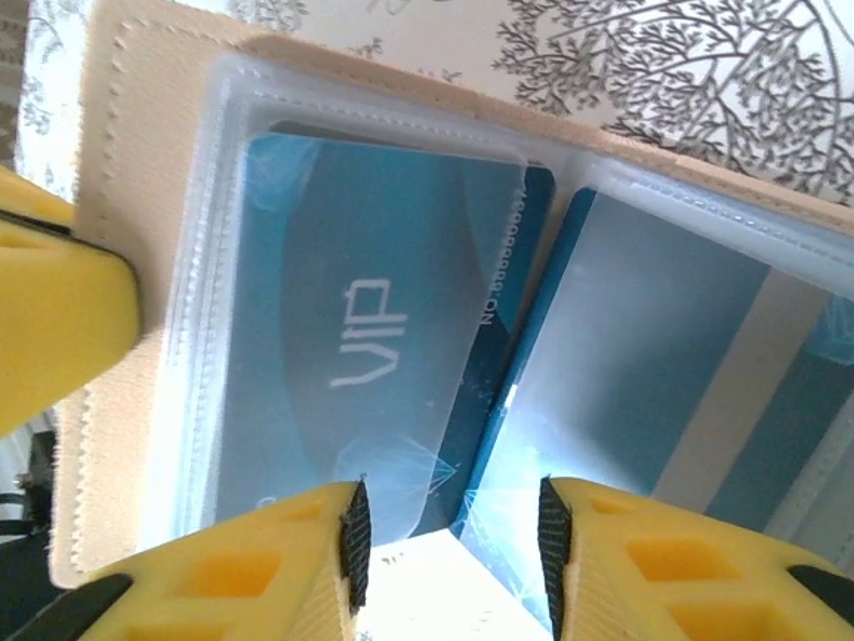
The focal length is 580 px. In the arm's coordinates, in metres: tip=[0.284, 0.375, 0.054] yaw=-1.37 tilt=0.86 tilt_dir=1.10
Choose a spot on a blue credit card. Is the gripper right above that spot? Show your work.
Blue credit card: pixel (373, 252)
Going straight down, the gripper lands at: (556, 467)
Offset right in the picture ≈ -0.008 m
Offset up in the picture ≈ 0.041 m
Picture right, in the arm's axes = (cos(yaw), sin(yaw)) = (cos(-1.37), sin(-1.37)) = (0.199, -0.980)
Picture up, in the arm's axes = (-sin(yaw), cos(yaw)) = (0.980, 0.199)
Move = offset right × picture right + offset up × picture up = -0.008 × (0.199, -0.980) + 0.041 × (0.980, 0.199) = (0.039, 0.016) m
Goal = tip + move = (0.284, 0.375) + (0.039, 0.016) = (0.323, 0.391) m
Distance to move = √(0.039² + 0.016²) = 0.042 m
Lined up (within 0.02 m)? 0.042 ≥ 0.02, so no
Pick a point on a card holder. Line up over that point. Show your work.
Card holder: pixel (188, 85)
Going straight down, the gripper lands at: (556, 467)
Offset right in the picture ≈ -0.013 m
Offset up in the picture ≈ 0.063 m
Picture right, in the arm's axes = (cos(yaw), sin(yaw)) = (cos(-1.37), sin(-1.37)) = (0.199, -0.980)
Picture up, in the arm's axes = (-sin(yaw), cos(yaw)) = (0.980, 0.199)
Move = offset right × picture right + offset up × picture up = -0.013 × (0.199, -0.980) + 0.063 × (0.980, 0.199) = (0.059, 0.025) m
Goal = tip + move = (0.284, 0.375) + (0.059, 0.025) = (0.343, 0.400) m
Distance to move = √(0.059² + 0.025²) = 0.064 m
Lined up before the move (within 0.02 m)? 0.064 ≥ 0.02, so no
